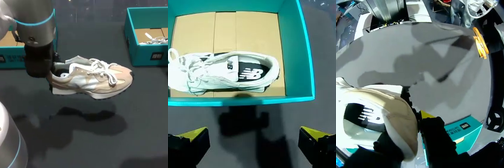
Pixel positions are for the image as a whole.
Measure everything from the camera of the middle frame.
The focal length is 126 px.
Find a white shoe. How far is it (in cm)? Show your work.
Pixel: (216, 73)
Opposite edges: (220, 89), (222, 53)
Span in pixels = sqrt((222 - 220)^2 + (89 - 53)^2) = 36 px
Physical span ≈ 7.3 cm
Distance = focal length * physical span / span in pixels = 126 * 7.3 / 36 = 25.5 cm
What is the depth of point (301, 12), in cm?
25.3
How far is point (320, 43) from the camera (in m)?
0.420
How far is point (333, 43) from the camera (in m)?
0.435
